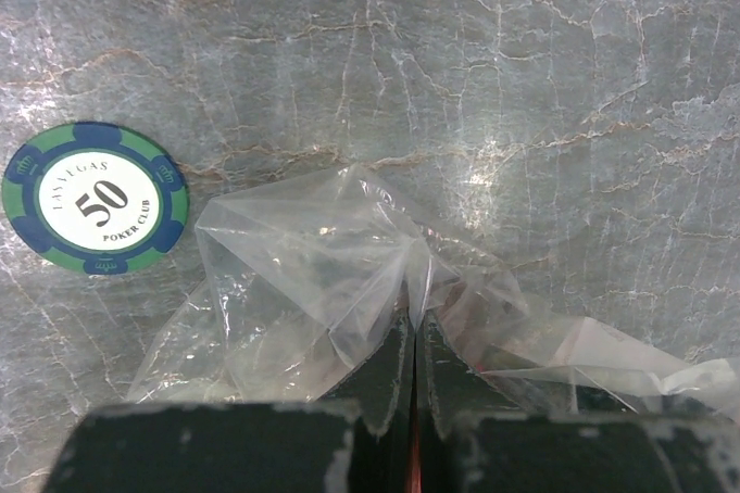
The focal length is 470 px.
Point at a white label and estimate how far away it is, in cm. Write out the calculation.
Location: (97, 192)
Edge pixels: (98, 152), (98, 250)
Size in the image = 250 − 152 = 98 px
Real size ≈ 2.6 cm
Depth = focal length × real size ÷ size in the image = 470 × 2.6 ÷ 98 = 12.5 cm
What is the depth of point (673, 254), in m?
0.24
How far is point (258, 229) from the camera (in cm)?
14.3
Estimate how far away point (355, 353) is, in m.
0.16
